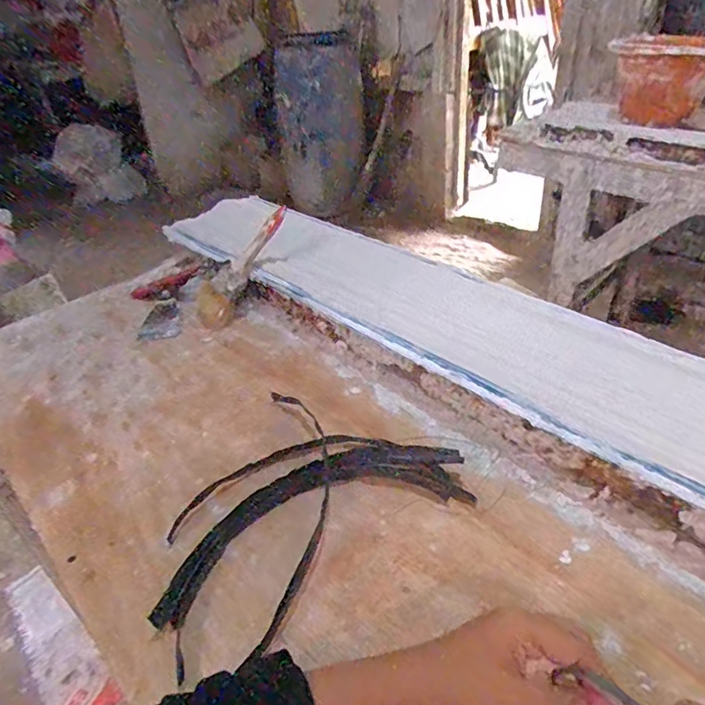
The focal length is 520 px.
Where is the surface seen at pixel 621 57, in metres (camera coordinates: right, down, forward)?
(0.603, -0.662, 1.172)

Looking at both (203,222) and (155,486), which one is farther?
(203,222)

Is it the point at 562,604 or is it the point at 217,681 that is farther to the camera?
the point at 562,604

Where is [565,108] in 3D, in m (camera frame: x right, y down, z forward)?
(0.535, -0.610, 1.308)

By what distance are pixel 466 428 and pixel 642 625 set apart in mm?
233

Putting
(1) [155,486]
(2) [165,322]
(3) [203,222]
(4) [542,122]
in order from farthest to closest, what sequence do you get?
(4) [542,122], (3) [203,222], (2) [165,322], (1) [155,486]

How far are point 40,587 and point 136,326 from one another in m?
0.903

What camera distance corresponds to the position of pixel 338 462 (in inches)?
20.55

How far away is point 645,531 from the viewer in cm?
45.1

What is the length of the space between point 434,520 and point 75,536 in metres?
0.332

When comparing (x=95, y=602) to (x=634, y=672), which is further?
(x=95, y=602)

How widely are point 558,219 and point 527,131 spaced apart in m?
0.247

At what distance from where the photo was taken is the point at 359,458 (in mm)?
524

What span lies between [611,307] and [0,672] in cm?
216.5

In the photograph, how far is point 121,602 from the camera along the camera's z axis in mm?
432

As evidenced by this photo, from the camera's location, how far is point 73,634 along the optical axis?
120.6cm

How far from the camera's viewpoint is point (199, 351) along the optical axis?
701 mm

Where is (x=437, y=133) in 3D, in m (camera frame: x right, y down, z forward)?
(0.437, -1.125, 2.683)

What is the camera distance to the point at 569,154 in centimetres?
131.2

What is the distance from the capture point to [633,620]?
396 mm

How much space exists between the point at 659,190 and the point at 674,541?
3.359 feet

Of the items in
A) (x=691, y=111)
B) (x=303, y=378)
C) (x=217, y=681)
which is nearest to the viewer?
(x=217, y=681)

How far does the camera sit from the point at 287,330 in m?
0.739
